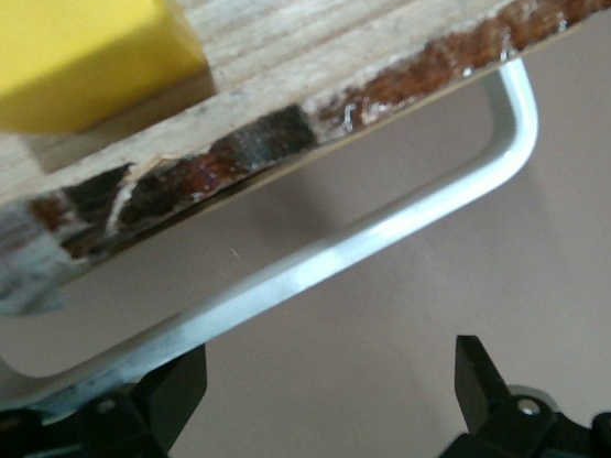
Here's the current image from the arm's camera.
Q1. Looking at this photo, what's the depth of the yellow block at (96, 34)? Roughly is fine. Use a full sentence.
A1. From the lens, the yellow block at (96, 34) is about 8 centimeters away.

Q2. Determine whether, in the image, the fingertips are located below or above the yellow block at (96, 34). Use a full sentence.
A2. In the image, the fingertips are below the yellow block at (96, 34).

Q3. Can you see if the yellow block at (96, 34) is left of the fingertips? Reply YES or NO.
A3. YES

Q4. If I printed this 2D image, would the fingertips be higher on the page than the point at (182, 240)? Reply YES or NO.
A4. NO.

